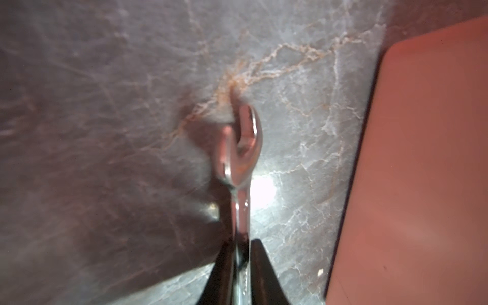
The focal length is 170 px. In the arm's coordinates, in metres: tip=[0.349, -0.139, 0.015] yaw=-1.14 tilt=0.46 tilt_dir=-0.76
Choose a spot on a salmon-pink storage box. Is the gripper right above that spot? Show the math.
Salmon-pink storage box: pixel (422, 158)
Where the gripper would land: (242, 248)
Error right in the image ≈ 0.075 m
Error up in the image ≈ 0.049 m
Image right, in the arm's axes = (cos(yaw), sin(yaw)) = (cos(-1.14), sin(-1.14)) = (0.418, -0.909)
Image up, in the arm's axes = (-sin(yaw), cos(yaw)) = (0.909, 0.418)
Move = error right × image right + error up × image up = 0.075 × (0.418, -0.909) + 0.049 × (0.909, 0.418) = (0.076, -0.048) m
Target = tip + move = (0.349, -0.139) + (0.076, -0.048) = (0.425, -0.187) m
Length of the move = √(0.076² + (-0.048)²) = 0.090 m
Lined up (within 0.02 m)? 0.090 ≥ 0.02, so no
